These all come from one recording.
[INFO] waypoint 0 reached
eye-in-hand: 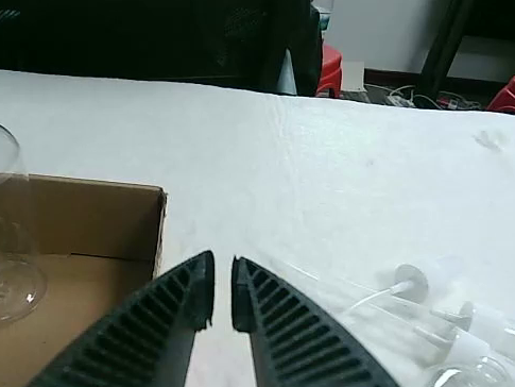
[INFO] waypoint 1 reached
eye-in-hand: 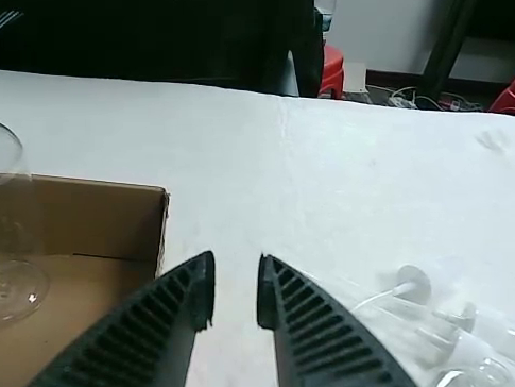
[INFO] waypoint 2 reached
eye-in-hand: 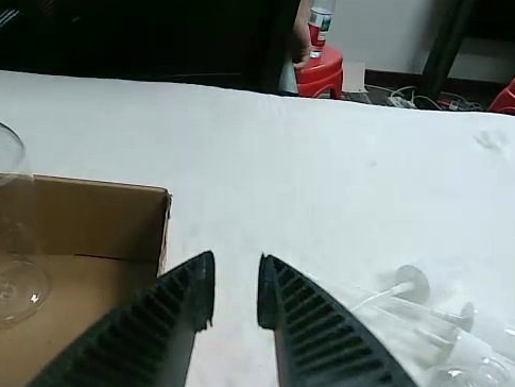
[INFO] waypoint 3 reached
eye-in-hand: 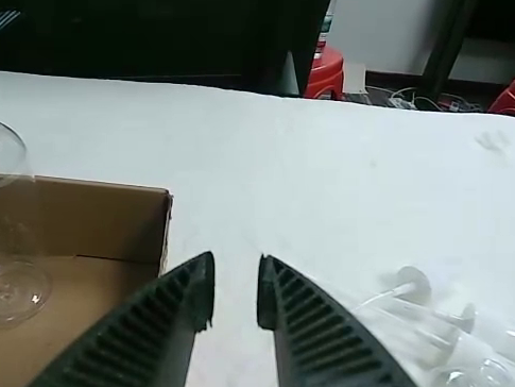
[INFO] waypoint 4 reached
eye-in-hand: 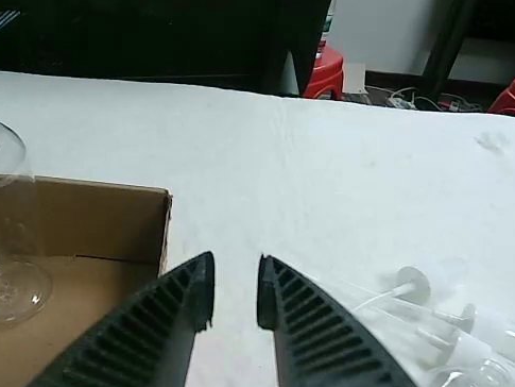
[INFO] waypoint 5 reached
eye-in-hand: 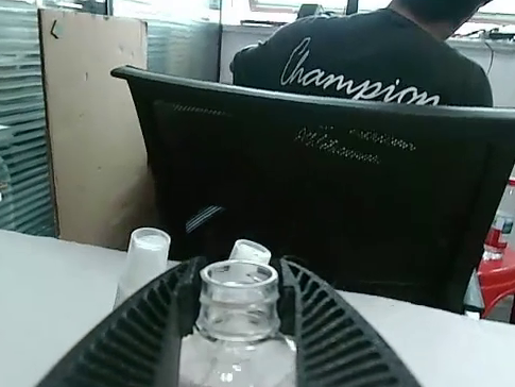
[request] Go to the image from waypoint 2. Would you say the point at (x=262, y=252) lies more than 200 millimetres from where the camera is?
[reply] yes
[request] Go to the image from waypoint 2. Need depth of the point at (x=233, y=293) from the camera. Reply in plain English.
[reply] As far as I can tell, the point at (x=233, y=293) is 300 millimetres from the camera.
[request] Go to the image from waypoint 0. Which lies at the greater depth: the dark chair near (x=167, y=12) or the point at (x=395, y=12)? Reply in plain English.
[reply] Between the dark chair near (x=167, y=12) and the point at (x=395, y=12), the one lying at greater depth is the point at (x=395, y=12).
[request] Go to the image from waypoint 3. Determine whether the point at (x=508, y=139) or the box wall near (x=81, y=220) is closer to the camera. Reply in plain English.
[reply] Out of the point at (x=508, y=139) and the box wall near (x=81, y=220), closest to the camera is the box wall near (x=81, y=220).
